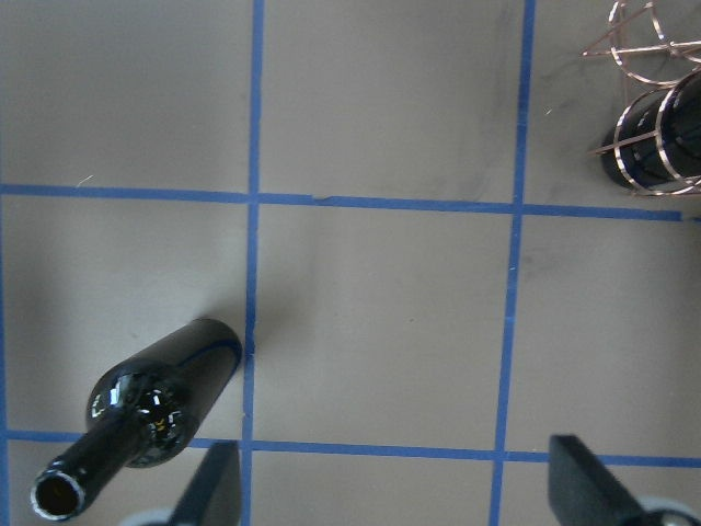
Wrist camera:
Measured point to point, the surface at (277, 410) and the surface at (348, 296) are 13 centimeters apart.
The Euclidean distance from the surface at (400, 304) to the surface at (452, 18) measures 26 centimeters.
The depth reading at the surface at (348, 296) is 48 centimeters.
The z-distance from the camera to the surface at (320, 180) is 47 centimeters.
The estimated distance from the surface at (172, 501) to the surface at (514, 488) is 34 centimeters.
